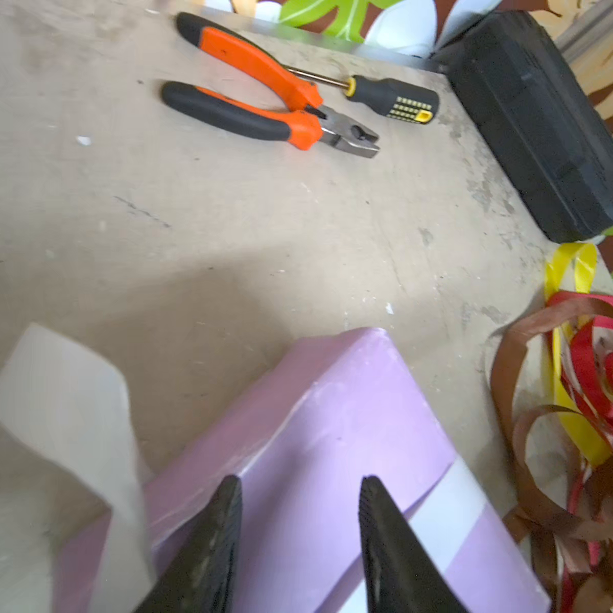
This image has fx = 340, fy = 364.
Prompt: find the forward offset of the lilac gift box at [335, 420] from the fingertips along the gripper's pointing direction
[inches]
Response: Approximately 1.1 in.

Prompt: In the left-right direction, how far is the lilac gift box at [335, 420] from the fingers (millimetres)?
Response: Approximately 11 mm right.

